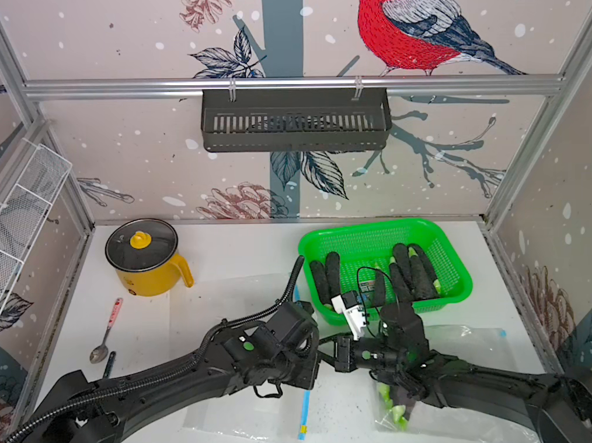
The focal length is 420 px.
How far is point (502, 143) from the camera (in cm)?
108.0
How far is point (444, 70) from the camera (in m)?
0.948
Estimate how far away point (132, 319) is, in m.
1.024
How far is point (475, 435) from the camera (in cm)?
84.1
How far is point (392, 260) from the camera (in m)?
1.102
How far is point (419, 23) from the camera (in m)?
0.880
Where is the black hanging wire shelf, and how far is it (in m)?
(264, 121), 1.083 m
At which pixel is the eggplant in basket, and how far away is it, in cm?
(427, 284), 101.4 cm
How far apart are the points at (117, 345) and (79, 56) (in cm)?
64.6
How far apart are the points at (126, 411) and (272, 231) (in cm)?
85.2
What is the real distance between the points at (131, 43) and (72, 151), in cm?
34.0
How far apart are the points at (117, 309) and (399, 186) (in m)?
0.827
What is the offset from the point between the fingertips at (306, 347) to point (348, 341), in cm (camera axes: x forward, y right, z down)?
-8.6, 6.7, -3.0
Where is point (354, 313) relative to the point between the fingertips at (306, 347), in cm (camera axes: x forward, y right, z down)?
-3.9, 8.6, -7.2
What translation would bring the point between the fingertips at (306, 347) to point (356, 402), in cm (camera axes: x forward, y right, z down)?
4.9, 10.9, 12.5
